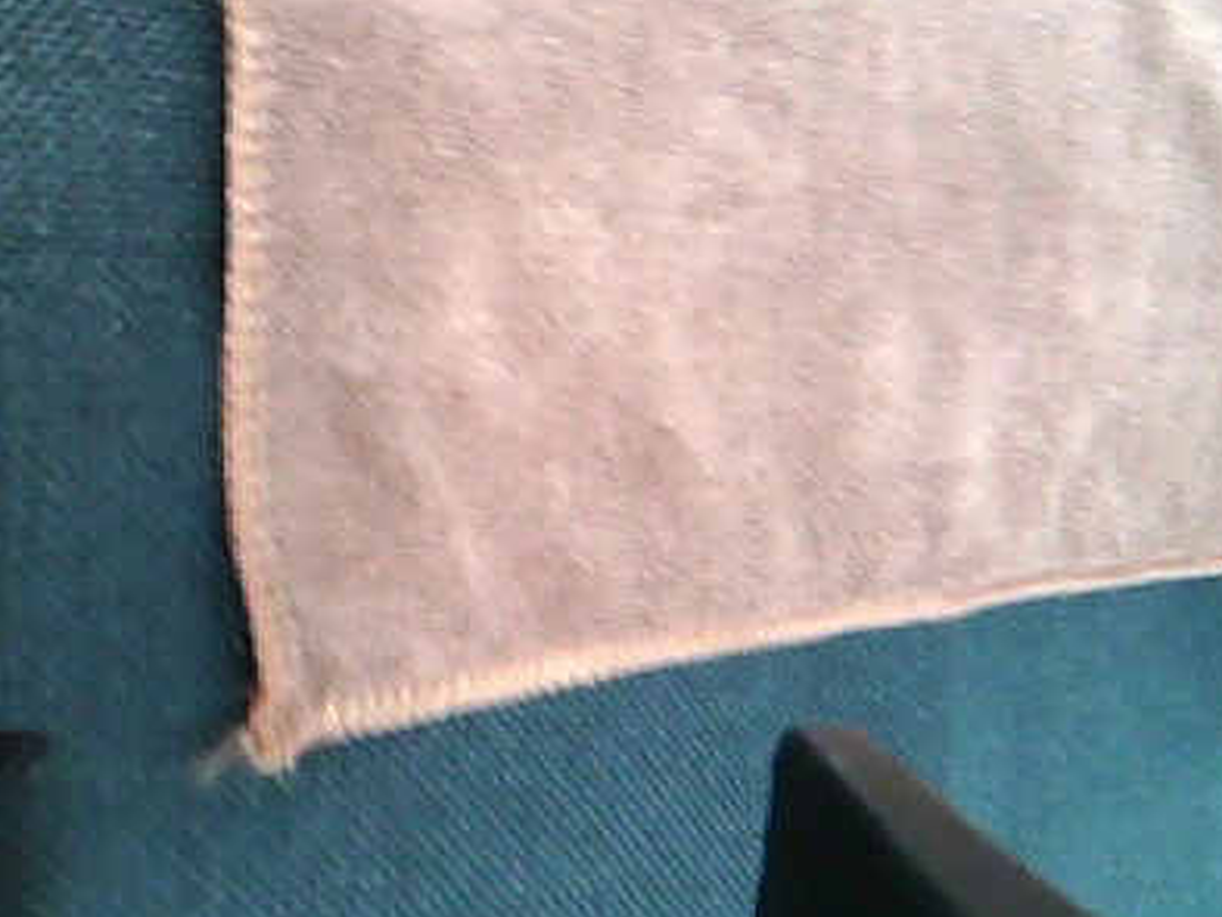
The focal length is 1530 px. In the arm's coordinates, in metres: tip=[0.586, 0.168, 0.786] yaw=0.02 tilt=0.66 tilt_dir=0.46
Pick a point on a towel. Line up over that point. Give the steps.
Towel: at (794, 228)
Where the gripper would land: (93, 679)
Gap right in the image: about 0.119 m
Gap up in the image: about 0.054 m
Image right, in the arm's axes = (cos(yaw), sin(yaw)) = (cos(0.02), sin(0.02)) = (1.000, 0.020)
Image up, in the arm's axes = (-sin(yaw), cos(yaw)) = (-0.020, 1.000)
Move = gap right * image right + gap up * image up = 0.119 * (1.000, 0.020) + 0.054 * (-0.020, 1.000) = (0.118, 0.056) m
Target = tip + move = (0.586, 0.168) + (0.118, 0.056) = (0.704, 0.224) m
Length of the move = sqrt(0.118^2 + 0.056^2) = 0.131 m
Lined up to begin with (within 0.02 m)? 0.131 >= 0.02, so no
